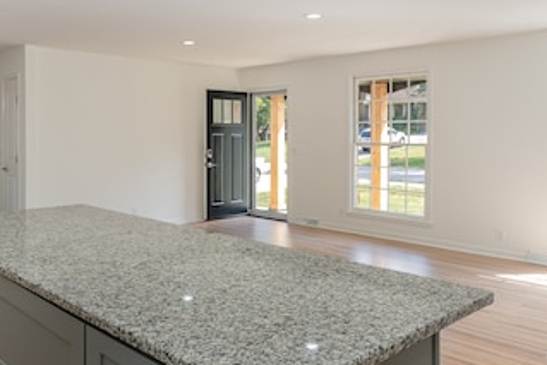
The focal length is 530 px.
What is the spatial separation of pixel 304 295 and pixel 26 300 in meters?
0.84

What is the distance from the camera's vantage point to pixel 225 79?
8088mm

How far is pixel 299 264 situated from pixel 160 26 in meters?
3.70

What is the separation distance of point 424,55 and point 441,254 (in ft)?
7.47

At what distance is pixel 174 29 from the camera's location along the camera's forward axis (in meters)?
5.08

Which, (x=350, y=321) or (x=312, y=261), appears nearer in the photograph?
(x=350, y=321)

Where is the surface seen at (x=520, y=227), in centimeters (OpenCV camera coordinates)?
(252, 45, 576)

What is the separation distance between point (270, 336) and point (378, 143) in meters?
5.95

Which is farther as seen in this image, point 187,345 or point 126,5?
point 126,5

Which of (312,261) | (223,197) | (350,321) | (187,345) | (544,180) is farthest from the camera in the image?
(223,197)

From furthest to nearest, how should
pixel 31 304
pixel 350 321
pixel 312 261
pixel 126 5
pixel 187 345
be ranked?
pixel 126 5 > pixel 312 261 > pixel 31 304 > pixel 350 321 > pixel 187 345

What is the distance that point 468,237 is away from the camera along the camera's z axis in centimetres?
614

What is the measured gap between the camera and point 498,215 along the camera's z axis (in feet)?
19.4

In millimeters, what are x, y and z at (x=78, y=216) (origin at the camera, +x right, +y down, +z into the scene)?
(-1016, 175, 2692)

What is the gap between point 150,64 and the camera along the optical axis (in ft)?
23.1

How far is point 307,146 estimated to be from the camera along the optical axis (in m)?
7.51

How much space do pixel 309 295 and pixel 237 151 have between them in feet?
22.3

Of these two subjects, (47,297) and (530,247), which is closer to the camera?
(47,297)

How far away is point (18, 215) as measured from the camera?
2.68 metres

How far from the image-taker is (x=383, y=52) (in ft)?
21.8

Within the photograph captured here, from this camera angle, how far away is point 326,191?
290 inches

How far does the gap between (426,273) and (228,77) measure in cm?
445

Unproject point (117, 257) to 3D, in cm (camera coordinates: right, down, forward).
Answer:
(-55, 26, 185)
